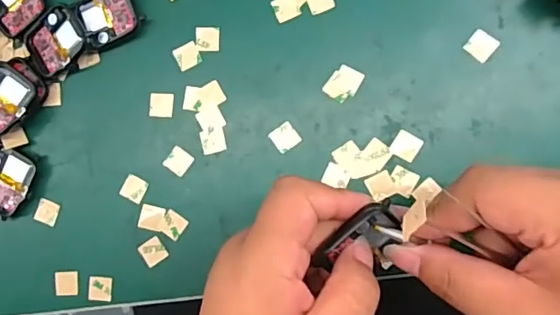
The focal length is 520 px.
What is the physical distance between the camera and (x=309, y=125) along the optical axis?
0.33m

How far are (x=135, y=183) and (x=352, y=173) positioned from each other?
0.14 metres

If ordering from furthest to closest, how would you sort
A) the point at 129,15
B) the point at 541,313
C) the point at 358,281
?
the point at 129,15 > the point at 358,281 > the point at 541,313

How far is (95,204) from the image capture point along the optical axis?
1.096 feet

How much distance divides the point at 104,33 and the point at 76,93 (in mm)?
45

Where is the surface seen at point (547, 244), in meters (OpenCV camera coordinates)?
(0.100, 0.033, 0.212)

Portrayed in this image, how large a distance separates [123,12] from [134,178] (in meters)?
0.11

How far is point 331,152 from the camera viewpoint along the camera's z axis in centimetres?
33.0

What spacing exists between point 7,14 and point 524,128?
337mm

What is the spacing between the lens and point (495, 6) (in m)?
0.33

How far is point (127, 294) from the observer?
13.12 inches

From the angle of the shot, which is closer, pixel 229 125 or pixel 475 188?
pixel 475 188

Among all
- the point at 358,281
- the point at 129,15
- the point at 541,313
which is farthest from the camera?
the point at 129,15

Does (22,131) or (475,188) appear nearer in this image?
(475,188)

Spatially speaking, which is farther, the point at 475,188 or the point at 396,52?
the point at 396,52

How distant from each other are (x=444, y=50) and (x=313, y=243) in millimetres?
152

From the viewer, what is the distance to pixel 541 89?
32.8cm

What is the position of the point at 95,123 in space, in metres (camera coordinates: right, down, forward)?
(-0.125, -0.023, 0.336)

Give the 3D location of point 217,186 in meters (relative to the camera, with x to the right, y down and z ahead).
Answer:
(-0.042, 0.018, 0.332)

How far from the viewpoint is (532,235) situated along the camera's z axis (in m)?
0.21

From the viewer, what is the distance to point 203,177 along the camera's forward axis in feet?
1.09

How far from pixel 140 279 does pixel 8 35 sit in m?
0.19

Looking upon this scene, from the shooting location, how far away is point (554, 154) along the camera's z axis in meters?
0.33
